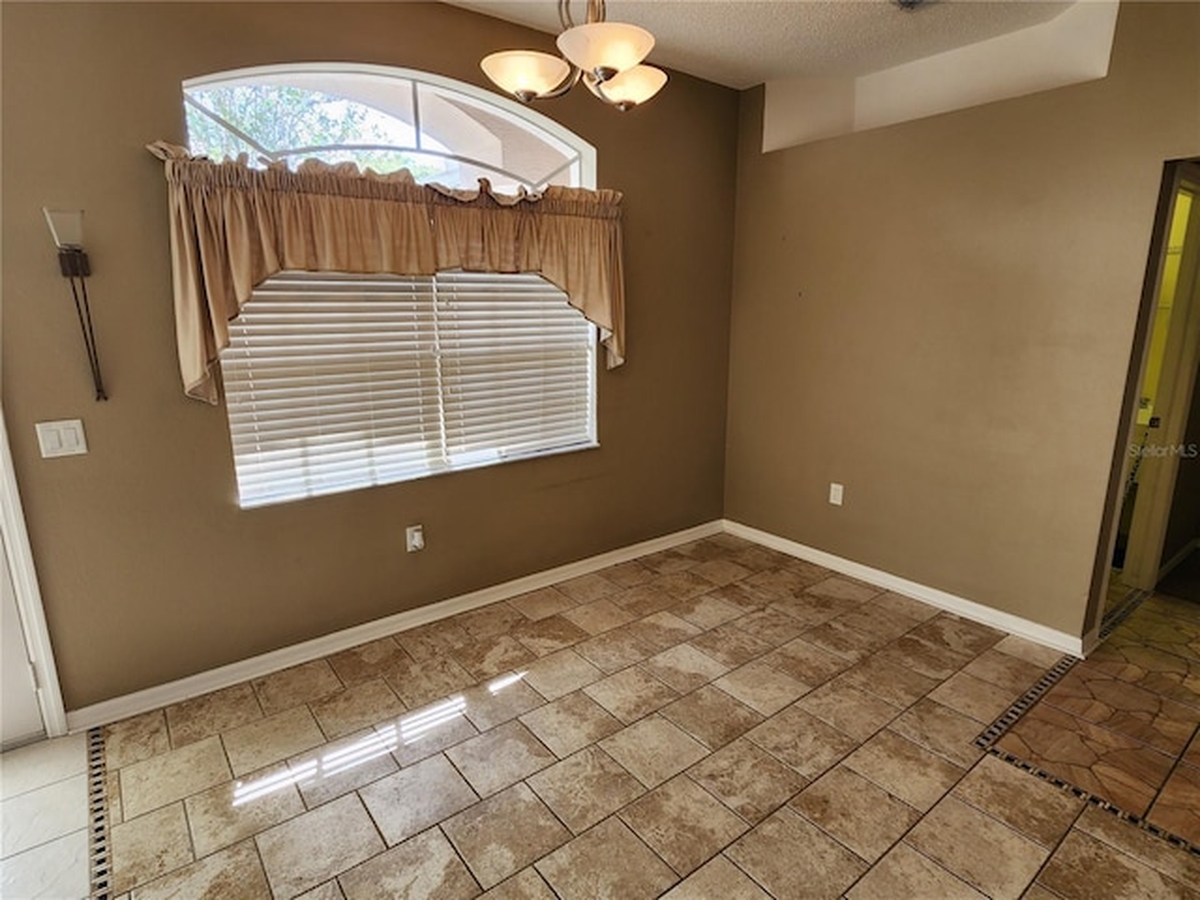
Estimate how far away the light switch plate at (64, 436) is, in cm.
227.9
